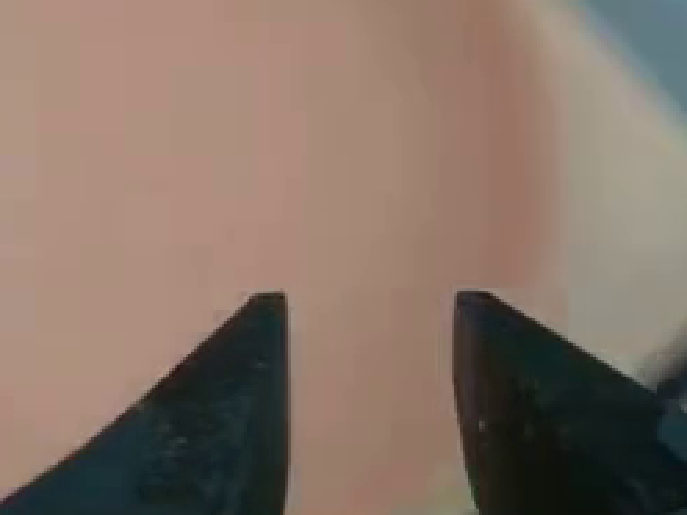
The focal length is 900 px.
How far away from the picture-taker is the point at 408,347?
20.5 cm

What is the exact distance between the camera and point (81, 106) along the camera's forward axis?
0.691 feet

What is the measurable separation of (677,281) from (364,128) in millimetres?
85

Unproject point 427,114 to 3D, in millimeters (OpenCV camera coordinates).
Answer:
(19, -33, 208)

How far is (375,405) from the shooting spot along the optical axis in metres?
0.203

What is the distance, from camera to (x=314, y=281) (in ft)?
0.689

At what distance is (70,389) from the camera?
0.208m

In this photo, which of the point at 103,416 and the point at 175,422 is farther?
the point at 103,416

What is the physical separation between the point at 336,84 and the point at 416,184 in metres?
0.030

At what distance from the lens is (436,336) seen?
0.671 feet

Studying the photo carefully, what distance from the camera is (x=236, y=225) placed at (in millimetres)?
211

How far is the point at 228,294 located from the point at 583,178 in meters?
0.091

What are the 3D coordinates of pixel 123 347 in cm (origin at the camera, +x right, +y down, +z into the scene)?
(-5.2, 2.1, 20.9)

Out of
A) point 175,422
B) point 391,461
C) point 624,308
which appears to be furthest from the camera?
point 624,308

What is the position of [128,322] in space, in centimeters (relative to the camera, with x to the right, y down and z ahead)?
(-5.0, 1.5, 20.9)

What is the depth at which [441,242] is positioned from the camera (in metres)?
0.207

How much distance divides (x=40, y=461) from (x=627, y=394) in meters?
0.160

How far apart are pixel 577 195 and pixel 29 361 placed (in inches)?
5.40

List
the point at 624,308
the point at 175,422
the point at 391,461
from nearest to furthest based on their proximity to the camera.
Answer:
the point at 175,422, the point at 391,461, the point at 624,308

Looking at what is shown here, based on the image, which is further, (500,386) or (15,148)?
(15,148)

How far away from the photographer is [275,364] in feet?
0.283

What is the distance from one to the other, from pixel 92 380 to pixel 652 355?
13.3 cm

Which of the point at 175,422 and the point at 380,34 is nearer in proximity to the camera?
the point at 175,422
